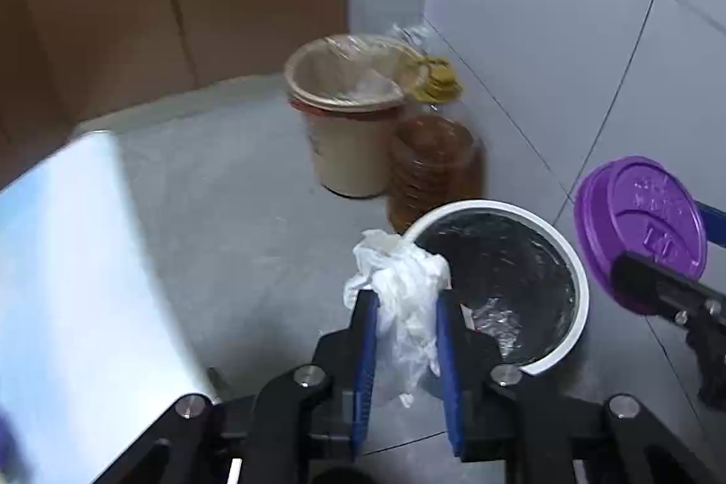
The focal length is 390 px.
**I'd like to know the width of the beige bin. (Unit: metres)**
0.194 m.

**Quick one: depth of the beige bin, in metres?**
0.812 m.

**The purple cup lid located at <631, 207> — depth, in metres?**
0.152 m.

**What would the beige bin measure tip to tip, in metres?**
0.335 m.

